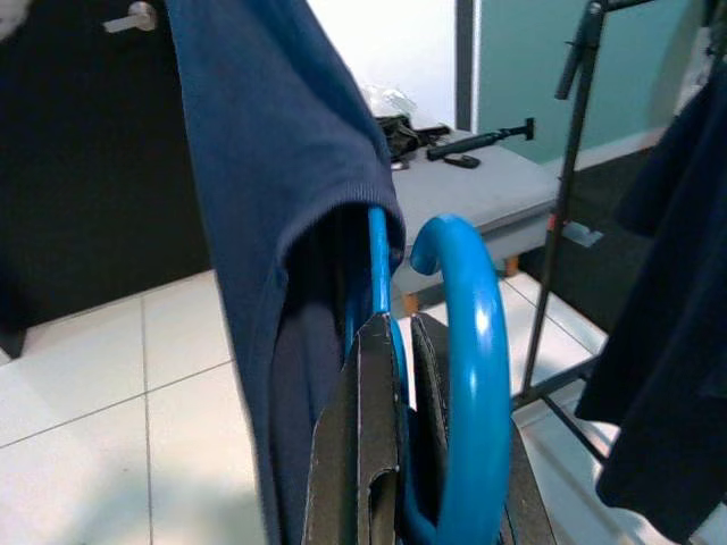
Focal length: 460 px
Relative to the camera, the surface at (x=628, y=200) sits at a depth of 66.5 cm.
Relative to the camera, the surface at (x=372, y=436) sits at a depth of 6.8 cm.
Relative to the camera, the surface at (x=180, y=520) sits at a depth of 89.2 cm.
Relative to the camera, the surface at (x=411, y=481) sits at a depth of 6.8 cm.
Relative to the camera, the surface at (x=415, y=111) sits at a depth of 129.0 cm.
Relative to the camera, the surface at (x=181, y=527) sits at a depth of 88.2 cm.
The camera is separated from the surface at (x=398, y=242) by 13.7 cm.
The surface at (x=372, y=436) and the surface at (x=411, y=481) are 0.9 cm apart.
